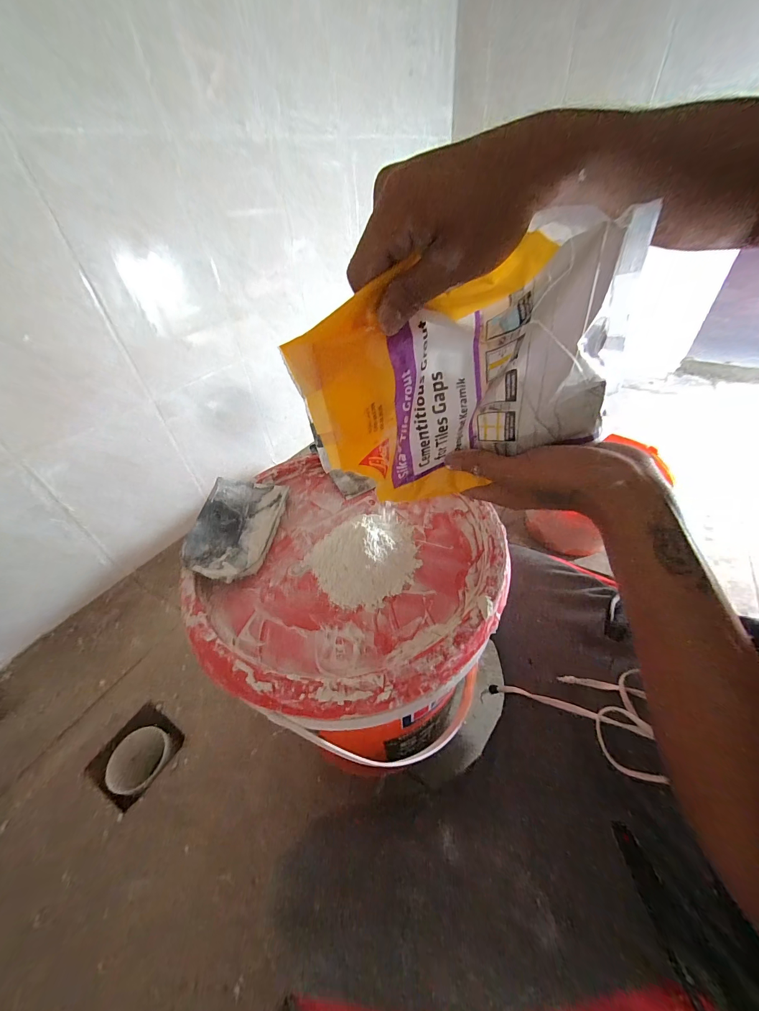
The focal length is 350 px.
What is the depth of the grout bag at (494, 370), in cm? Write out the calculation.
Endpoints: (280, 353), (660, 209)
Physical size ≈ 28.4 cm
Size in the image = √((660 − 280)² + (353 − 209)²) = 406 px
Depth = focal length × physical size / size in the image = 350 × 28.4 / 406 = 24.5 cm
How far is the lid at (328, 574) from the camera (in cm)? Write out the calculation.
Endpoints: (180, 589), (510, 589)
Physical size ≈ 29.8 cm
Size in the image = 510 − 180 = 330 px
Depth = focal length × physical size / size in the image = 350 × 29.8 / 330 = 31.6 cm
